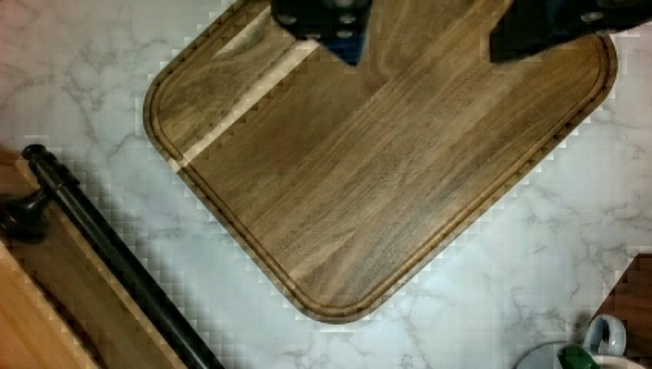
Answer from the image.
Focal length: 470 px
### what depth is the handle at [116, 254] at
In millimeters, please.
About 383 millimeters.

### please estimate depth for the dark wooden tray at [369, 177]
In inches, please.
Depth: 17.5 inches.

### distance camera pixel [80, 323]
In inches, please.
14.4 inches or so.

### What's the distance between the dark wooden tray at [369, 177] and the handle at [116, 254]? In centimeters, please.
Approximately 22.7 centimeters.

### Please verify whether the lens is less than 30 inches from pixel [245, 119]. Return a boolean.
True

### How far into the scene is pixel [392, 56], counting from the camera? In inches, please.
Depth: 17.9 inches.

